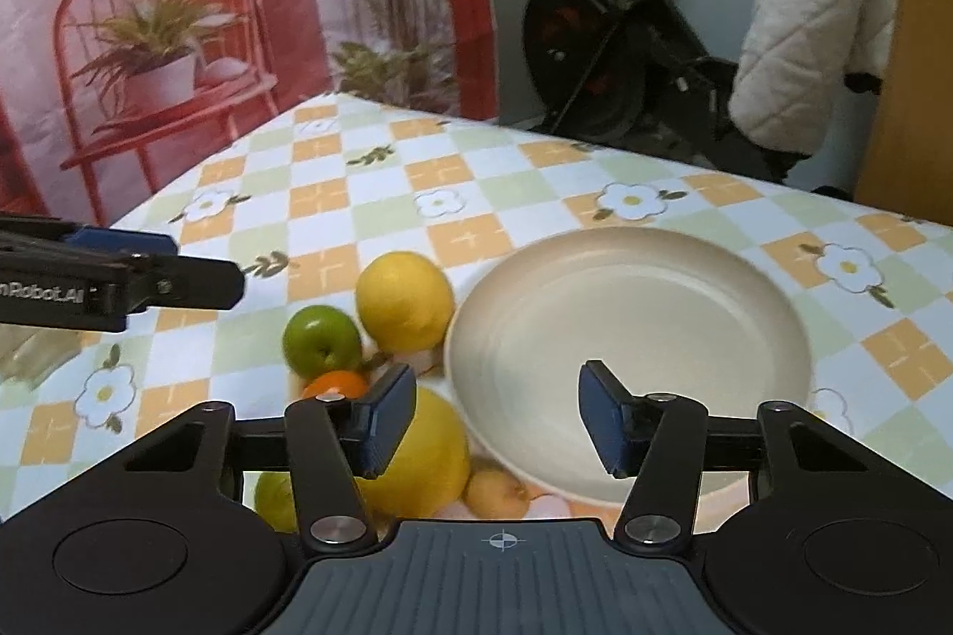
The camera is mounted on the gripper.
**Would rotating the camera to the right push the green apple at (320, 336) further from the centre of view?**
yes

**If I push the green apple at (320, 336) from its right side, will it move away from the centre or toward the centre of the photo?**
away from the centre

